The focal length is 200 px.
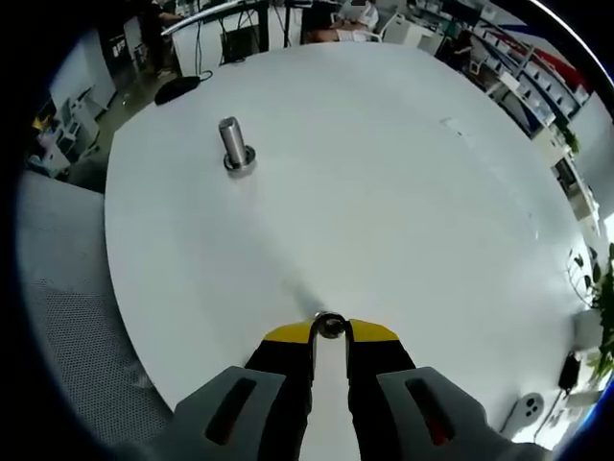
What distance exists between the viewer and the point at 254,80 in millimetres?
291

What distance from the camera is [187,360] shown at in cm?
12.9

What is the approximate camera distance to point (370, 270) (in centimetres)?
17.9

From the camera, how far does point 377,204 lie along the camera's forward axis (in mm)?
206

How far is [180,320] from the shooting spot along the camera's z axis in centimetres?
14.3

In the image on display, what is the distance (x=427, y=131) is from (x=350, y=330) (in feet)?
1.063

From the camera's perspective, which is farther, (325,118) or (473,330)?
(325,118)

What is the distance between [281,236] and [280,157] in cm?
9.6

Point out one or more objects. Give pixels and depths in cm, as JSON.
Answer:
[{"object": "stud", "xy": [233, 146], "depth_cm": 16.8}, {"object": "small metal washer", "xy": [329, 325], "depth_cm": 11.4}]

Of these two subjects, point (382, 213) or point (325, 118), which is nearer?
point (382, 213)

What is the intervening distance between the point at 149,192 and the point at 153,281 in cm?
11.8

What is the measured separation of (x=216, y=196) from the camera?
193 mm

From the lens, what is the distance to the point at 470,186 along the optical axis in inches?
9.37

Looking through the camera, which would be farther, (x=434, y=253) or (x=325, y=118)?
(x=325, y=118)

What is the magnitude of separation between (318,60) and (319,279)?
0.466 m

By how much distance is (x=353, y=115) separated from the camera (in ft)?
0.859

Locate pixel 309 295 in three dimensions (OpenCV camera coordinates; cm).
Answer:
(-1.0, 5.4, 16.6)

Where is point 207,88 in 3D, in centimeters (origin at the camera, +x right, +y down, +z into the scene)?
(-22.5, -28.1, 28.0)
